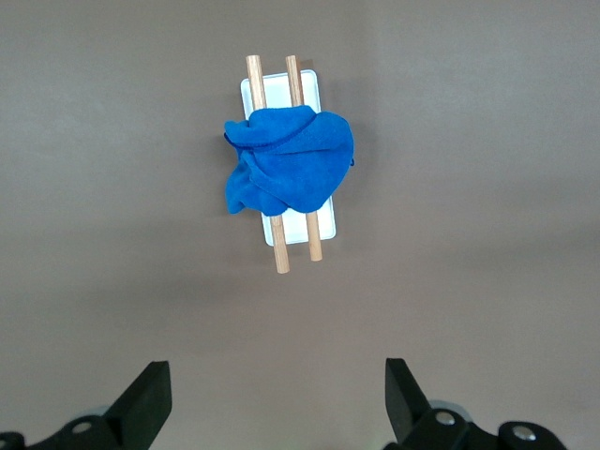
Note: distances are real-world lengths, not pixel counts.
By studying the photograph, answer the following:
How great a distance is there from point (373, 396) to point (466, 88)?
50.0cm

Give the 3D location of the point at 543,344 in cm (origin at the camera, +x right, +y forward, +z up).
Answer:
(39.1, 58.5, -18.8)

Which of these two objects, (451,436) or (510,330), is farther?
(510,330)

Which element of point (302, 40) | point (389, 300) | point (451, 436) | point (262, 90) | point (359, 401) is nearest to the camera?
point (451, 436)

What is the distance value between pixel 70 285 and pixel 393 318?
51.0 centimetres

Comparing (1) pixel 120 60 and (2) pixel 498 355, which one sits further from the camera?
(2) pixel 498 355

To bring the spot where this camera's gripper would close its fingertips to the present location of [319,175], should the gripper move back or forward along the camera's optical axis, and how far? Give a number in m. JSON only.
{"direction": "forward", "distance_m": 0.257}

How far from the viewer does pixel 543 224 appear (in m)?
0.543

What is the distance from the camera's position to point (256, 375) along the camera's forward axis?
1.961 feet

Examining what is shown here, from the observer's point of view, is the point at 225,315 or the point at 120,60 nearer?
the point at 120,60

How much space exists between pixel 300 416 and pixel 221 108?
51.2 centimetres

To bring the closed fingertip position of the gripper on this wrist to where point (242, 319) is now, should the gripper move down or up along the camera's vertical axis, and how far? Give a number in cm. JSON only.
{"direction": "down", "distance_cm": 8.1}

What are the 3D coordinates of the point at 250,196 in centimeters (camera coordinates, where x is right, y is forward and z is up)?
(-5.9, 41.1, 3.7)

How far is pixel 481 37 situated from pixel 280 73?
0.277 meters

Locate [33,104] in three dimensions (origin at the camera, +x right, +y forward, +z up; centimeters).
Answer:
(-37.9, 50.7, 17.5)

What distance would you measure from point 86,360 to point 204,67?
498 mm

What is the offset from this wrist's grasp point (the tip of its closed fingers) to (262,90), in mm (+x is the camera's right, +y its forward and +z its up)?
(-33, 216, 208)

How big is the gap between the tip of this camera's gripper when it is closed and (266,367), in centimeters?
46.3

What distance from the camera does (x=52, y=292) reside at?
22.26 inches

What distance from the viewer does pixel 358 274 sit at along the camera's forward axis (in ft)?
1.840

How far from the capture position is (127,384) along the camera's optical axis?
600mm

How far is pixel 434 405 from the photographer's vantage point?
2.005 feet

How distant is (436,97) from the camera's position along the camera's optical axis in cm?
50.5

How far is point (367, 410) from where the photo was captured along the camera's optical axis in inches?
24.12

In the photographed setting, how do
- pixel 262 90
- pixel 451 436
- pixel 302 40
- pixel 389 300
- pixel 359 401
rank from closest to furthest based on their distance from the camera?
pixel 451 436
pixel 262 90
pixel 302 40
pixel 389 300
pixel 359 401

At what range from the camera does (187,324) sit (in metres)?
0.578

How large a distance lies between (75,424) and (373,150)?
1.576 feet
